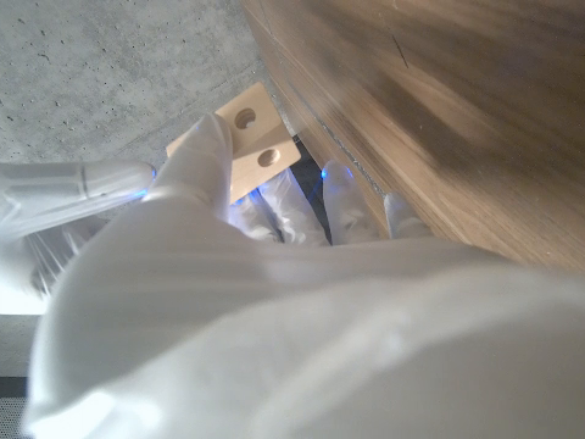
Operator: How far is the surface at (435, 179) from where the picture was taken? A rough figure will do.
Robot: About 21 cm from the camera.
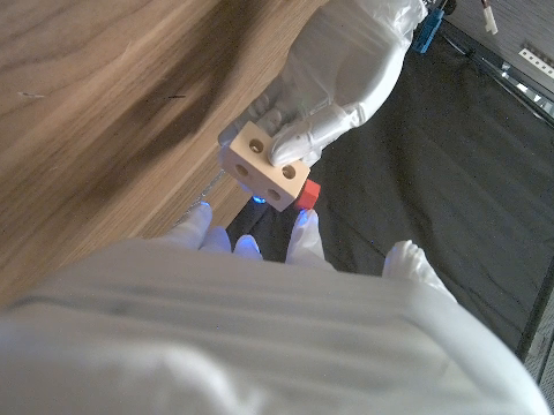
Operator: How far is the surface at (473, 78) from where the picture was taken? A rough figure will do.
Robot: About 92 cm from the camera.
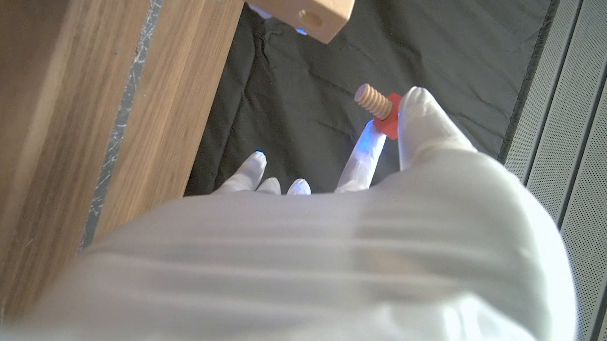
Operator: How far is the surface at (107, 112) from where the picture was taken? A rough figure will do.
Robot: About 22 cm from the camera.
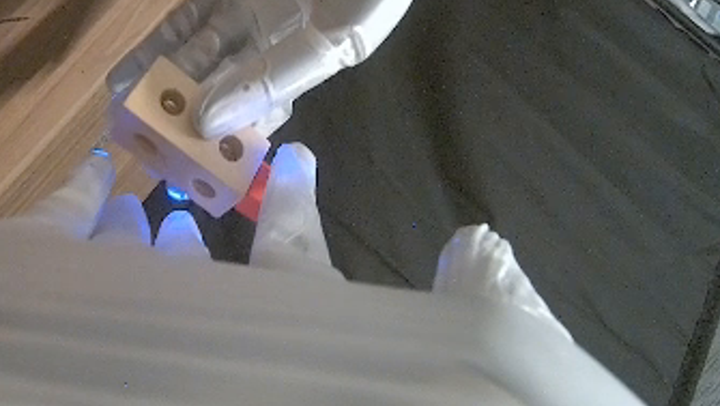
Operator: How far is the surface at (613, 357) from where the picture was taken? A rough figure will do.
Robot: About 87 cm from the camera.
